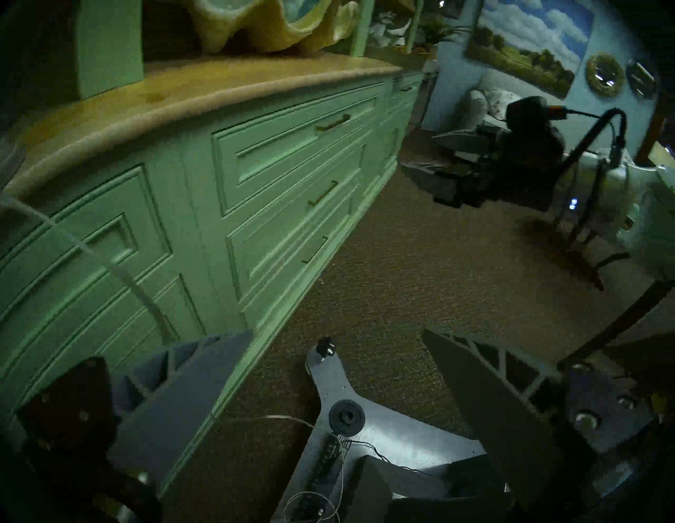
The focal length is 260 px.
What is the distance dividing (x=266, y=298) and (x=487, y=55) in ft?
10.565

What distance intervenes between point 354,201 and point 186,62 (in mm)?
904

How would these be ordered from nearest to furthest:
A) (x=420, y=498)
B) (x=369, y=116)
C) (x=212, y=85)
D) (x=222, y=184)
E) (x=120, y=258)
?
(x=120, y=258), (x=212, y=85), (x=222, y=184), (x=420, y=498), (x=369, y=116)

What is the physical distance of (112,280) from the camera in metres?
0.262

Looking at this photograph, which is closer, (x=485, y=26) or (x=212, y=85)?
(x=212, y=85)

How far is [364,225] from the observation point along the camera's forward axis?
1438 mm

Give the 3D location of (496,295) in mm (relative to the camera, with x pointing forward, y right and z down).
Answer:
(1213, 793, 165)

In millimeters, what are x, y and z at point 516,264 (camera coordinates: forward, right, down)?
(1423, 1064, 8)

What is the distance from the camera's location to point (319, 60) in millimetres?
605

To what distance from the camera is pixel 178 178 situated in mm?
297

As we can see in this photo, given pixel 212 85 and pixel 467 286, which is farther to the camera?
pixel 467 286

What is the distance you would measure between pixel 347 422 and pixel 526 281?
4.169 feet

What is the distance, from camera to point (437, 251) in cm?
138.2

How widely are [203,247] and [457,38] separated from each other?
329.5cm

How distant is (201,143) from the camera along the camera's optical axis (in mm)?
305

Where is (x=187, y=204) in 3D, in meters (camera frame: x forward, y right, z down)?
(0.332, -0.203, -0.079)

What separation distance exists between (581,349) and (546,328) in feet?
0.847

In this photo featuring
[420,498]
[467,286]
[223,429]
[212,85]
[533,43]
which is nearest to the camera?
[212,85]

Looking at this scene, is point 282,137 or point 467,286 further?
point 467,286

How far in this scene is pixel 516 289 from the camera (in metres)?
1.271

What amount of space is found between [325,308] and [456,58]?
3008mm

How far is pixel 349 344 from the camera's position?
93.1 cm

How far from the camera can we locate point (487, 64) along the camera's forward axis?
2.256 metres
